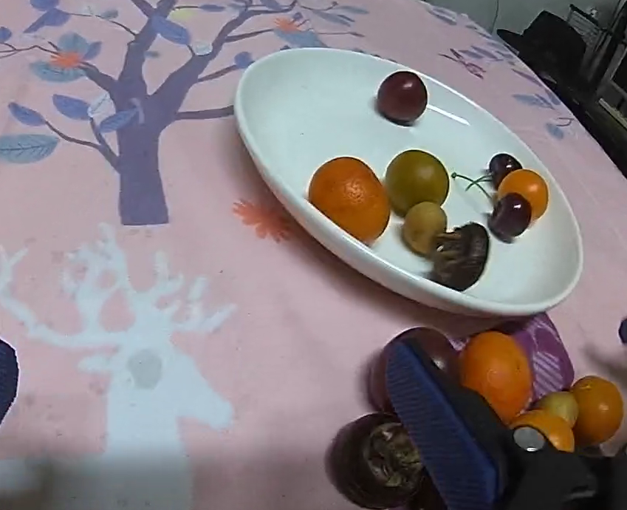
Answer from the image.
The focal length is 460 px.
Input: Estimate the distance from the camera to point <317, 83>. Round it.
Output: About 33 centimetres.
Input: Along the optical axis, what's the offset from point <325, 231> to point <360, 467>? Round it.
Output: About -5 centimetres.
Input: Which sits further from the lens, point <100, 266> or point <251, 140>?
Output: Point <251, 140>.
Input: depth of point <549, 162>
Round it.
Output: About 41 centimetres.
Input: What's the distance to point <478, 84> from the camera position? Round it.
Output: About 50 centimetres.
